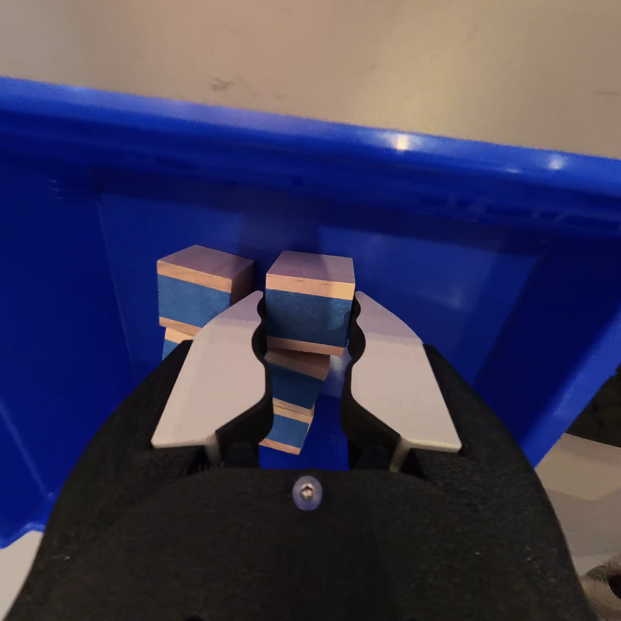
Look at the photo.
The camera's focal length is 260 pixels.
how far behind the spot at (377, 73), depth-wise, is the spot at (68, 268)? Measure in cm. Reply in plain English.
by 2.7 cm
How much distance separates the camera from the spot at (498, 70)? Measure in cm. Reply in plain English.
About 11.6 cm.
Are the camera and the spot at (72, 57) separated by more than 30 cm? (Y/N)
N
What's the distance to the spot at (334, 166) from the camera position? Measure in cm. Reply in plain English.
The depth is 5.9 cm.
